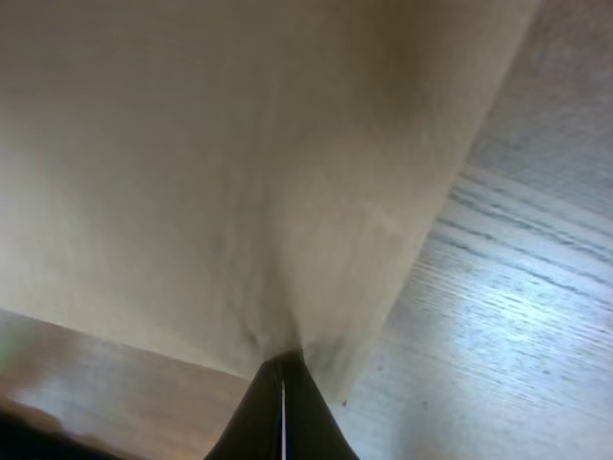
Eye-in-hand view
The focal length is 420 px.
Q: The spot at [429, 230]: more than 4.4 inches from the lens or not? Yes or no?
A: Yes.
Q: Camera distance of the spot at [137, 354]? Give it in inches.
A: ~10.6 inches.
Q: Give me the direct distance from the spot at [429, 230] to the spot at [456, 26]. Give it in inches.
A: ~3.2 inches.
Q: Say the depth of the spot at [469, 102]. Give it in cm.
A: ~15.1 centimetres.
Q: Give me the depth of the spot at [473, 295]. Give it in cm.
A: ~19.8 centimetres.
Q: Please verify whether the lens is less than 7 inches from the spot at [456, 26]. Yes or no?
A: Yes.
